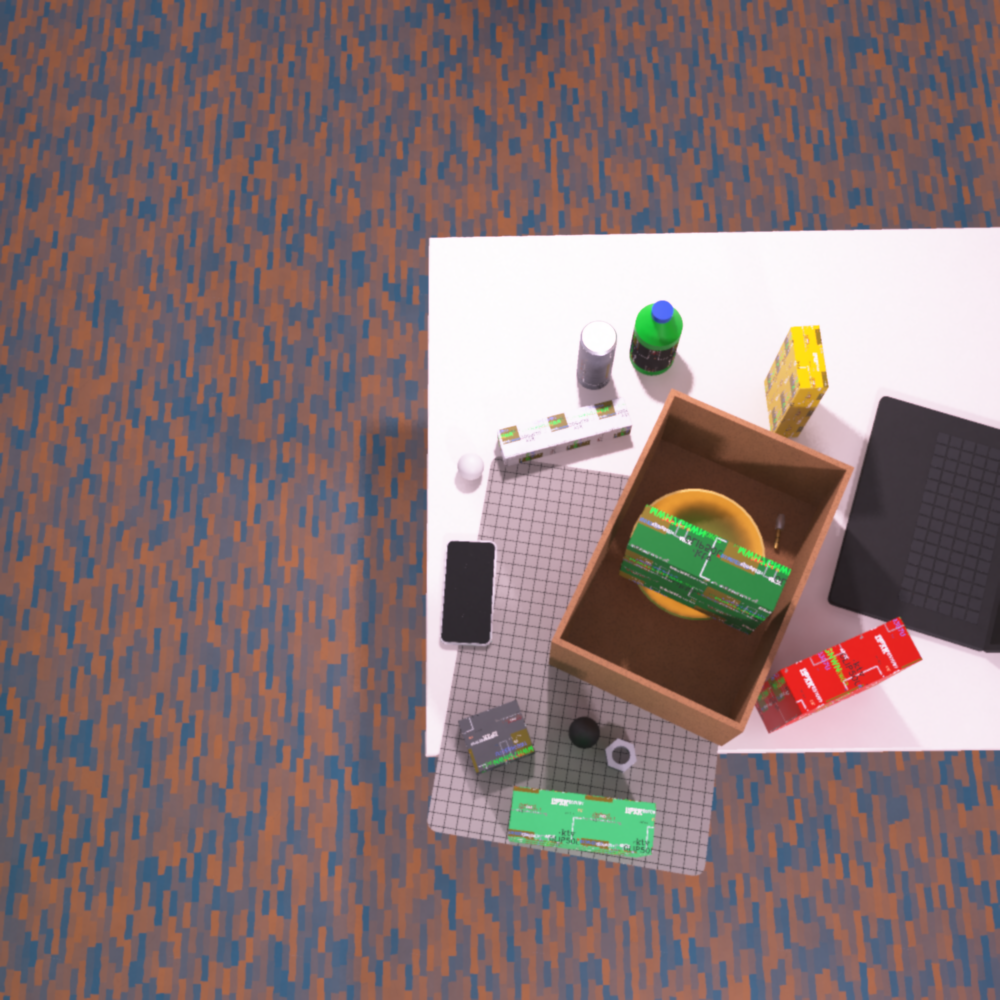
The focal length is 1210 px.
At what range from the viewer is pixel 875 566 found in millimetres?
1709

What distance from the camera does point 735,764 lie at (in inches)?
91.60

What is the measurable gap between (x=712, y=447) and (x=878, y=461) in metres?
0.250

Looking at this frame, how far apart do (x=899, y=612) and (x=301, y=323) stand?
145.9 cm

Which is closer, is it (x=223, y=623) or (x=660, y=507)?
(x=660, y=507)

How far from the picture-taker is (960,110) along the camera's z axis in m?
2.751

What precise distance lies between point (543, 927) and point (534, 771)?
0.736 meters

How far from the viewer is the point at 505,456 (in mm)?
1738

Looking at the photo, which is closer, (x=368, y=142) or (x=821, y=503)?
(x=821, y=503)

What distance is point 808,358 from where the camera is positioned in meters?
1.612

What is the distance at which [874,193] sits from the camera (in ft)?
8.829

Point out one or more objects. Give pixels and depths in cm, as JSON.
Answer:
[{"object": "ball", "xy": [584, 732], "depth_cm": 161.5}]

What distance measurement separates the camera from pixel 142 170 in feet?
8.991

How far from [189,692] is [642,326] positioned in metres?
1.226

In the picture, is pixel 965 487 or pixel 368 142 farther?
pixel 368 142

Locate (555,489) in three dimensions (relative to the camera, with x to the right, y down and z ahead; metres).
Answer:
(0.081, -0.015, 1.762)

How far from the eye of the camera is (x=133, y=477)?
2.522m

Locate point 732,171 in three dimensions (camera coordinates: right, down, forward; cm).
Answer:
(52.1, -73.6, 271.4)
